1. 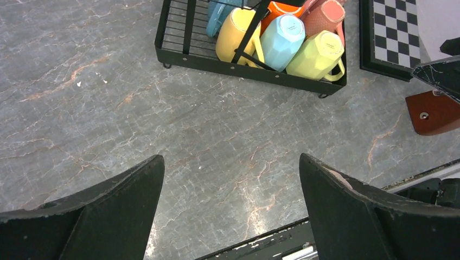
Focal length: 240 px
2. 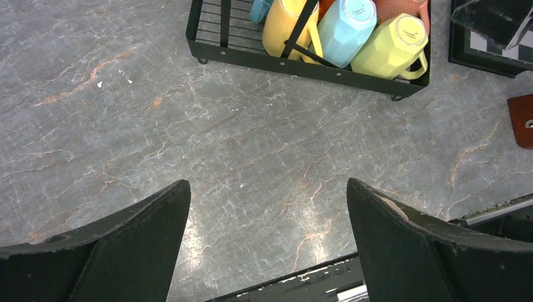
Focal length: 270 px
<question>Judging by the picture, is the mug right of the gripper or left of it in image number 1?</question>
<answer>right</answer>
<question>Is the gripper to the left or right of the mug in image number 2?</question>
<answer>left</answer>
